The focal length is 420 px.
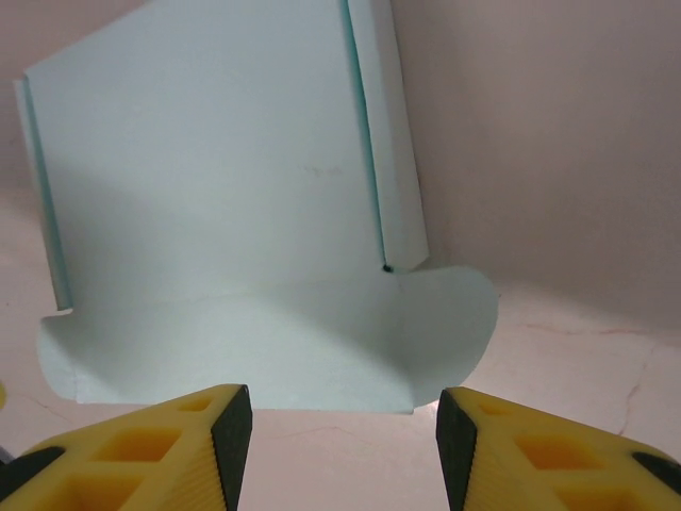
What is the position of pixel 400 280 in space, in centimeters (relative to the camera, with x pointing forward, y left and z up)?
(11.6, -1.7, -0.7)

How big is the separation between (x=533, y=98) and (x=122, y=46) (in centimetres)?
14.3

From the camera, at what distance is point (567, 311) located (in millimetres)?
137

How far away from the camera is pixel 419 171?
0.15m

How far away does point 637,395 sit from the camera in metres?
0.13

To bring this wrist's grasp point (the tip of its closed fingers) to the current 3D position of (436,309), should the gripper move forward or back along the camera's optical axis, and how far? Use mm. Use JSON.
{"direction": "forward", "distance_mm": 21}

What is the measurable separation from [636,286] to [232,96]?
0.460 ft

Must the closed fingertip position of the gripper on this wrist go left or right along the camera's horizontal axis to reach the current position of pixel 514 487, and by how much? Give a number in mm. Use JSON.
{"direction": "right", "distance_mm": 23}

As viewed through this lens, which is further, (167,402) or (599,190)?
(599,190)

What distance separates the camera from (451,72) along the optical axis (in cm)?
14.3

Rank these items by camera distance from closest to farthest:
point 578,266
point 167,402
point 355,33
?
point 167,402 < point 355,33 < point 578,266

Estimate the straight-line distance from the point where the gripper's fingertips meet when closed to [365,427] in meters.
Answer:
0.09

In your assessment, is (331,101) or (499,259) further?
(499,259)

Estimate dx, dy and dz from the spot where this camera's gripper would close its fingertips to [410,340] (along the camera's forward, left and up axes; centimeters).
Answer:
(2.3, -1.9, 1.0)

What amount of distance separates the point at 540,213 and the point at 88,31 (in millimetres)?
229

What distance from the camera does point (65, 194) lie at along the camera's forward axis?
0.17 metres

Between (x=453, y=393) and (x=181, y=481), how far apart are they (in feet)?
0.17

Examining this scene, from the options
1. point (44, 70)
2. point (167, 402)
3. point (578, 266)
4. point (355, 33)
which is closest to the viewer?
point (167, 402)

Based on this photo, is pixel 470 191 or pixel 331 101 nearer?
pixel 331 101

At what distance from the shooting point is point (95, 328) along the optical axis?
16.9 centimetres

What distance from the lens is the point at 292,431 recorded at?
0.19m

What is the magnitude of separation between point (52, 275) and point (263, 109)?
119mm

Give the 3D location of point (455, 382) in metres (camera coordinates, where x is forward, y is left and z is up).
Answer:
(0.116, -0.033, -0.035)

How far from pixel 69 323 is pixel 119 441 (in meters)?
0.13

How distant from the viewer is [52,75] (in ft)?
0.54

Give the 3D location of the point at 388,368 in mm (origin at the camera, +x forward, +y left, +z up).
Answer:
(118, -14, -32)

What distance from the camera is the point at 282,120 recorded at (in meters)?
0.13
